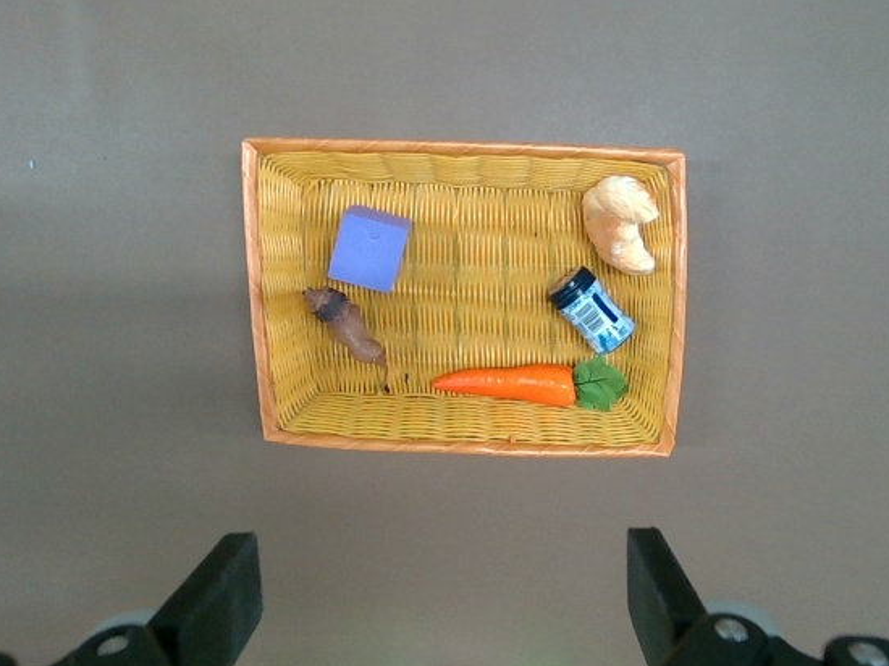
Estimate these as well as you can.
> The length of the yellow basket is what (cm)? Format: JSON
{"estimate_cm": 40}
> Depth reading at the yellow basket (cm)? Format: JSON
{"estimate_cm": 59}
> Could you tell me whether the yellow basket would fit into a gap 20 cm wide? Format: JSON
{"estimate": false}
